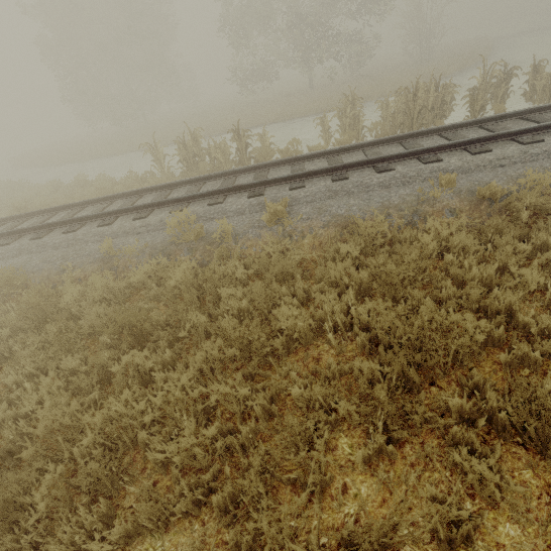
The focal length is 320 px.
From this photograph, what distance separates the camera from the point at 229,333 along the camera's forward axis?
4.07 metres

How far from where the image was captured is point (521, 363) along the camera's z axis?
3376 mm

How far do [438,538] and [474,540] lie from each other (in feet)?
0.75

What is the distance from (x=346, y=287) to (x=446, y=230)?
5.91 ft

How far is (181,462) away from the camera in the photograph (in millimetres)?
3083

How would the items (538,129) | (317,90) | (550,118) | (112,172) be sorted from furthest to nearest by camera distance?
(317,90)
(112,172)
(550,118)
(538,129)

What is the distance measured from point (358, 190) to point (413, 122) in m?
5.84

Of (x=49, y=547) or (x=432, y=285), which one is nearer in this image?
(x=49, y=547)

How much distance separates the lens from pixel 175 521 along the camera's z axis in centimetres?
298

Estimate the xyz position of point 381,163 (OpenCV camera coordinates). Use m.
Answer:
(2.45, -2.57, 7.29)

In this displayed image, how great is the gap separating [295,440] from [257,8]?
28.1 meters

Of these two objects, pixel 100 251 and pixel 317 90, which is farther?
pixel 317 90

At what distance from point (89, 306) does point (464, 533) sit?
5.97m

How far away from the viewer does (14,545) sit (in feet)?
9.58

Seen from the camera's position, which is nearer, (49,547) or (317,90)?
(49,547)

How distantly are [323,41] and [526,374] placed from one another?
2349cm

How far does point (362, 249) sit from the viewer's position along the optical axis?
18.6 ft

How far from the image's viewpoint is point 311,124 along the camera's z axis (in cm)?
1806

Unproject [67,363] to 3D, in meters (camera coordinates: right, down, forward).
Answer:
(-2.87, 1.21, 4.56)

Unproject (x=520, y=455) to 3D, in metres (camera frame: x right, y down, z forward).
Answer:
(2.10, 1.54, 2.74)

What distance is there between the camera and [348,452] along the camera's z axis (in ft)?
10.2

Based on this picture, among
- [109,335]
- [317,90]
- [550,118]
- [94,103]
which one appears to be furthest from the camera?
[94,103]
